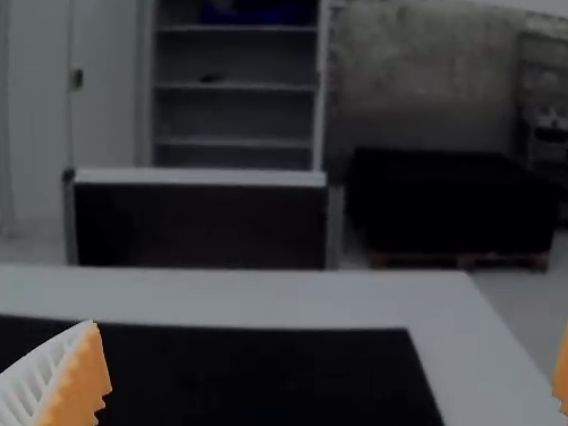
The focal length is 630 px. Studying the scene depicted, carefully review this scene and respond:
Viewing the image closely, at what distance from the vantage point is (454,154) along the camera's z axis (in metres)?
3.90

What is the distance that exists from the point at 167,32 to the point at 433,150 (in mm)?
1858

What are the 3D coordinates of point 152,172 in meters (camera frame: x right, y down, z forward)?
(-0.374, -0.116, 1.744)

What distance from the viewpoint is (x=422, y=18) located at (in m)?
3.75

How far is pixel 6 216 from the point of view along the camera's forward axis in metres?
3.62

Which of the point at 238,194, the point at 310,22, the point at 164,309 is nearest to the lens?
the point at 164,309

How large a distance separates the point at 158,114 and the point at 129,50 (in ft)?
1.76

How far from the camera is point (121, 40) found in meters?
3.32

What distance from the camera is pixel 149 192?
5.546ft

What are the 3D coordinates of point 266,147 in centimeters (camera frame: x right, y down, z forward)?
(-10.3, -39.1, 376.5)

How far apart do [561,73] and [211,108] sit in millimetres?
2306

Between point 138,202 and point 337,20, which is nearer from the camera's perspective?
point 138,202

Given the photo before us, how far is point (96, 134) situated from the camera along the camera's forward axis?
11.392 feet

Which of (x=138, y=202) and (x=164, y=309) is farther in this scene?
(x=138, y=202)

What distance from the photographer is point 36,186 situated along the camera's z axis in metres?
3.59

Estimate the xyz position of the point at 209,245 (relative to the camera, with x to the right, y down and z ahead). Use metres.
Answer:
(-0.206, 0.088, 1.723)

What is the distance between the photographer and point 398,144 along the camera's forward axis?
13.013 ft

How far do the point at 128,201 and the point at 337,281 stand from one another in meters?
0.79

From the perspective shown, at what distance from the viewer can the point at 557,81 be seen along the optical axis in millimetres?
3758

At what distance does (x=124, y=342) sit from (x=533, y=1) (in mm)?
3710

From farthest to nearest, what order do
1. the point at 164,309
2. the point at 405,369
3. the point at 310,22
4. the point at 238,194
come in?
the point at 310,22 → the point at 238,194 → the point at 164,309 → the point at 405,369

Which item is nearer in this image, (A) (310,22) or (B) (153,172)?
(B) (153,172)

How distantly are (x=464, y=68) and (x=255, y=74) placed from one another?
133.3 cm
